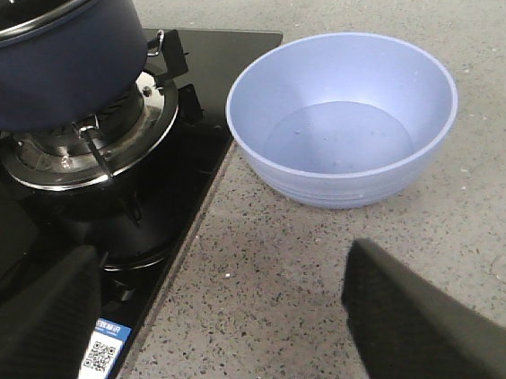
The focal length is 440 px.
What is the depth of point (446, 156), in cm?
33.4
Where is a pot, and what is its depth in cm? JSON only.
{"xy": [41, 43], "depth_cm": 29.4}
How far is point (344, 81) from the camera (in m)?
0.365
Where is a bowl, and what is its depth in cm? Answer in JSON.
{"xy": [339, 116], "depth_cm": 36.7}
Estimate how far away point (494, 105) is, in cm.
36.0
